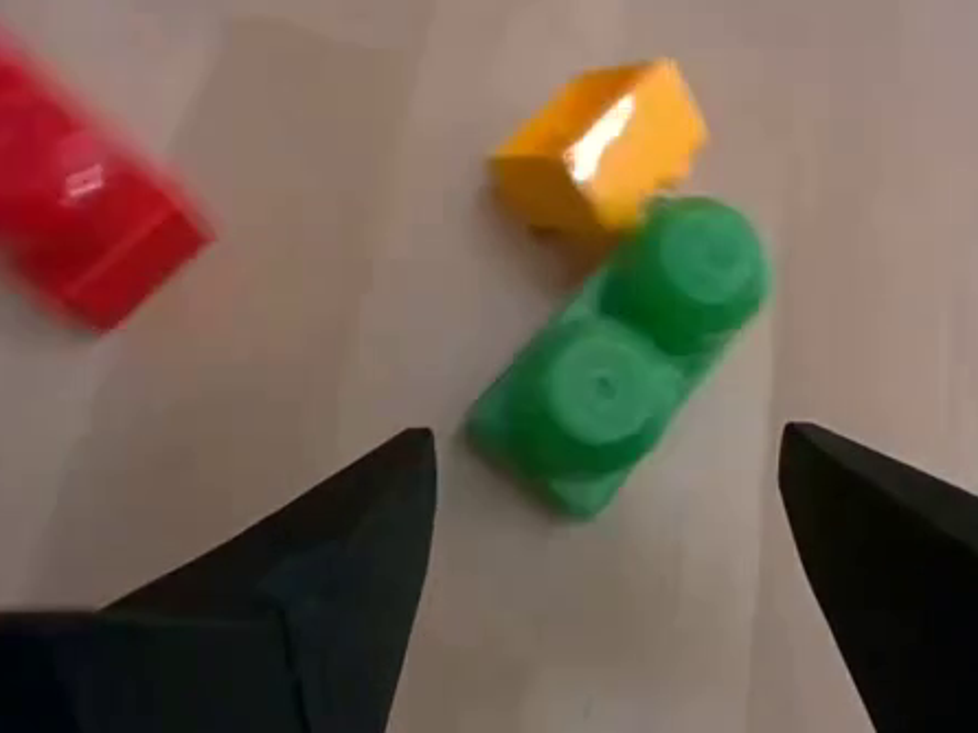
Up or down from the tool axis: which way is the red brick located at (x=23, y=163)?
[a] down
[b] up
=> [b]
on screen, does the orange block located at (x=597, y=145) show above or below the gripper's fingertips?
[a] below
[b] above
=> [b]
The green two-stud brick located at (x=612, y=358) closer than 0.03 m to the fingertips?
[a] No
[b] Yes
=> [b]
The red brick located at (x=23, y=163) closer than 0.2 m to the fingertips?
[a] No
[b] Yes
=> [b]
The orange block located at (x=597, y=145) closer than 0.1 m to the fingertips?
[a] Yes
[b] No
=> [a]
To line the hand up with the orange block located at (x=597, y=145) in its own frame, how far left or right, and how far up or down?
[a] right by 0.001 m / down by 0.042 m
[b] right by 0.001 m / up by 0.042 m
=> [b]
